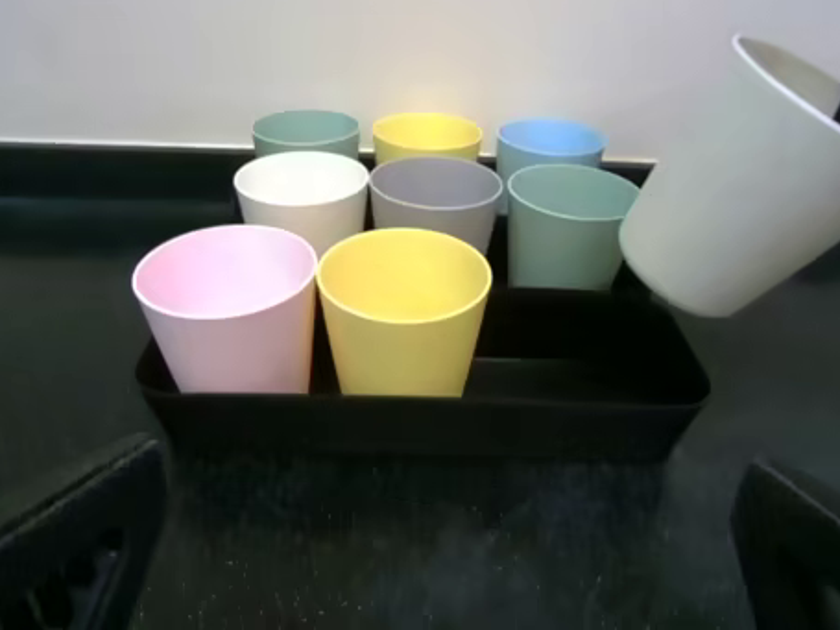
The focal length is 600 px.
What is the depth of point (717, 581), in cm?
23.1
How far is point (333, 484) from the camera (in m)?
0.265
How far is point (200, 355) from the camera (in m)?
0.243
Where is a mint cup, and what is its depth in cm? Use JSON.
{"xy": [569, 198], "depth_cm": 36.3}
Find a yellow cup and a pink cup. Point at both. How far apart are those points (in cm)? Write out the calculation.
Yellow cup: pixel (405, 278), depth ≈ 29.3 cm
Pink cup: pixel (224, 279), depth ≈ 28.9 cm
Offset in the image plane ≈ 8.7 cm
Depth offset = 29.3 - 28.9 = 0.4 cm
Straight-line distance = sqrt(offset in the image plane^2 + depth offset^2) = sqrt(8.7^2 + 0.4^2) = 8.7 cm
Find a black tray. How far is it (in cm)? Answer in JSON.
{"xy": [599, 359], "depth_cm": 33.5}
